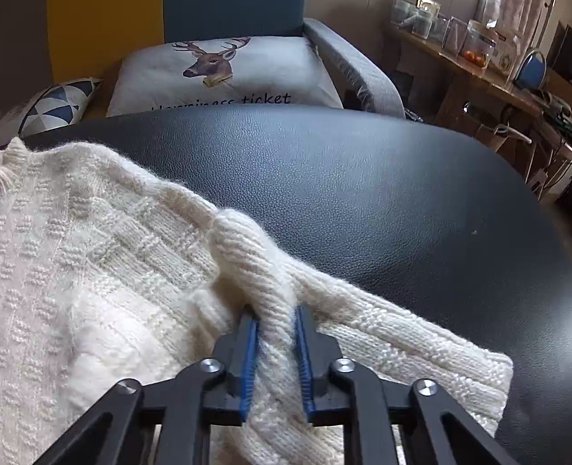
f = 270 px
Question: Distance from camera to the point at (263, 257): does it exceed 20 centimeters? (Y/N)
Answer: N

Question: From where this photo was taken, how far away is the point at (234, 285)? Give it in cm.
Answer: The depth is 11.5 centimeters.

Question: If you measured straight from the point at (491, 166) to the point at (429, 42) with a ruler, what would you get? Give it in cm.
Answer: 72.9 centimeters

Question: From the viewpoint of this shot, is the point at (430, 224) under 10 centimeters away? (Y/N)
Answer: N

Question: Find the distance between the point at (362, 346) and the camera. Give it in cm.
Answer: The point at (362, 346) sits about 10.9 centimeters away.

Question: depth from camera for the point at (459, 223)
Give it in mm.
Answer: Close to 195 millimeters.

